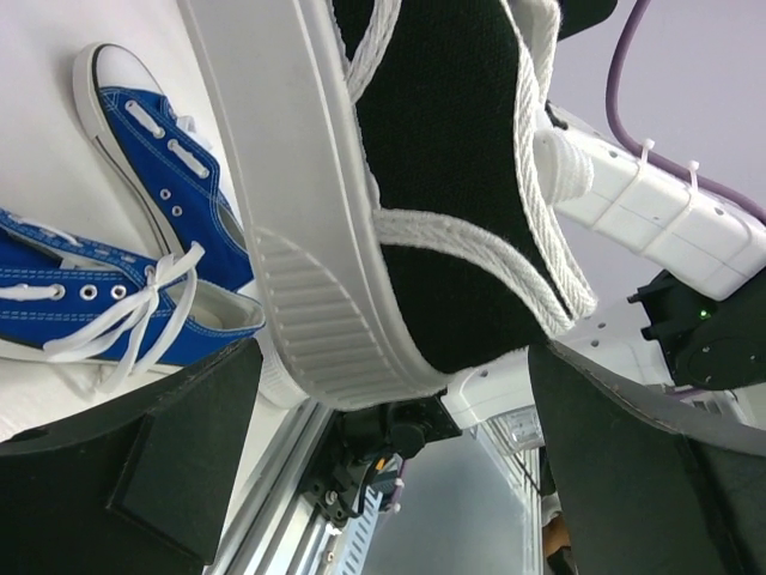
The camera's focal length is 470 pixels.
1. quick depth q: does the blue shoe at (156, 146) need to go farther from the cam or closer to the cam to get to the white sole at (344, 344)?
Closer.
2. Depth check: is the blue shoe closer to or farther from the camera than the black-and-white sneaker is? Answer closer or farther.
Farther.
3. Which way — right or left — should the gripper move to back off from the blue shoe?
Right.
